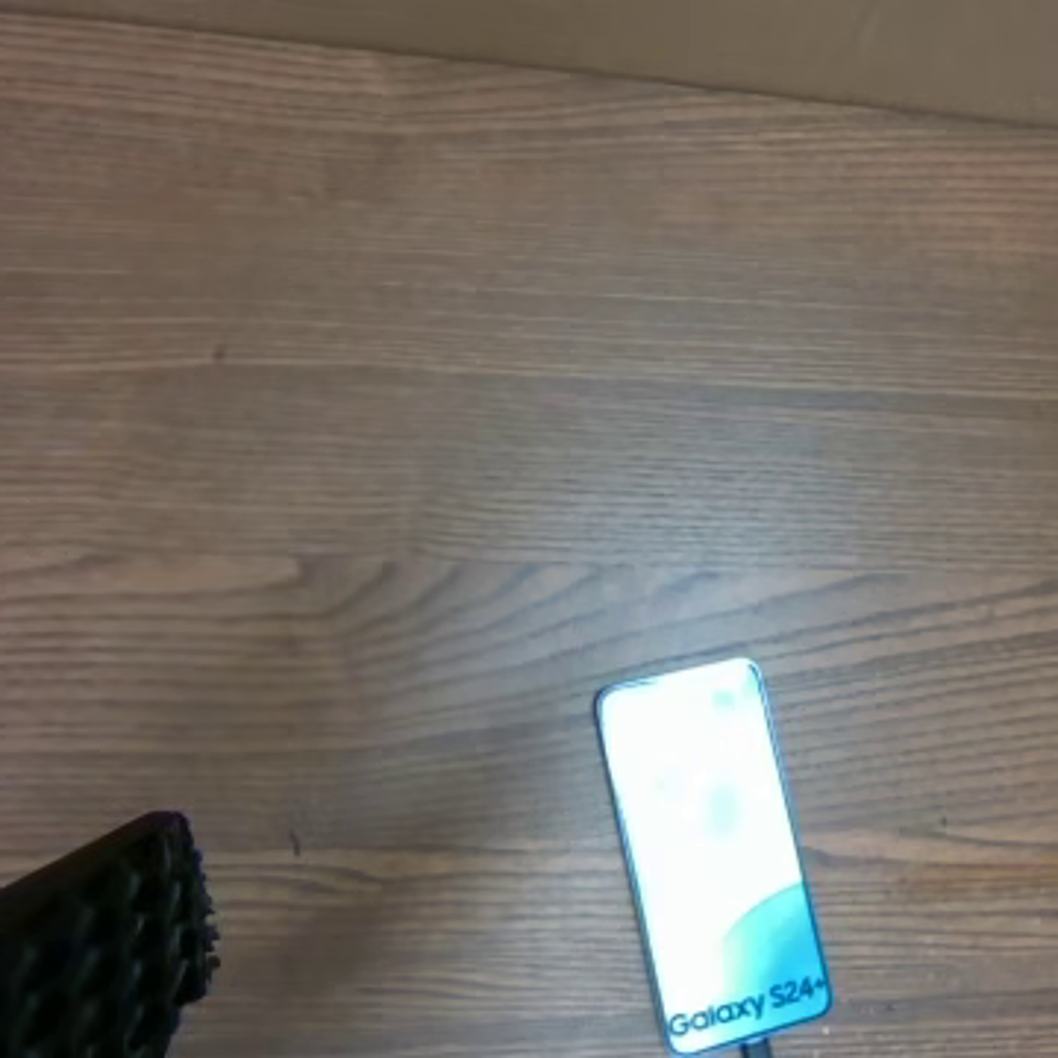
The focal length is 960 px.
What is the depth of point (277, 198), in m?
0.448
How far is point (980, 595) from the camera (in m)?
0.474
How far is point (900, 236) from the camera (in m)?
0.506
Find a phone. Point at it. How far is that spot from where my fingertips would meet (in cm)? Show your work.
Where the fingertips would meet: at (657, 869), depth ≈ 9.5 cm
Phone: at (686, 724), depth ≈ 42.6 cm
Forward = object depth - fingertip depth = 42.6 - 9.5 = 33.1 cm
Right of the fingertips ≈ 1.0 cm
Down from the fingertips ≈ 5.2 cm
Straight-line distance = √(forward² + right² + down²) = √(33.1² + 1.0² + 5.2²) = 33.5 cm
